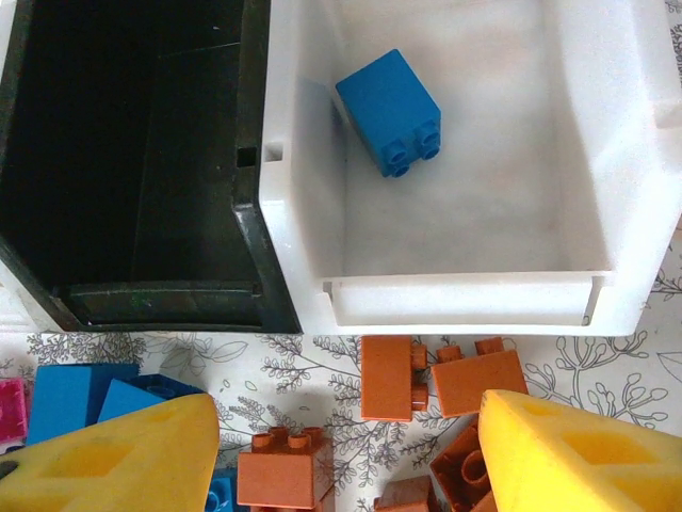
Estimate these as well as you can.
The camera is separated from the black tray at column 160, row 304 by 18 centimetres.
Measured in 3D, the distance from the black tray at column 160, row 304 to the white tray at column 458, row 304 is 12 centimetres.
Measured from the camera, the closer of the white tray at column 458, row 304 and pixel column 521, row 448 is pixel column 521, row 448.
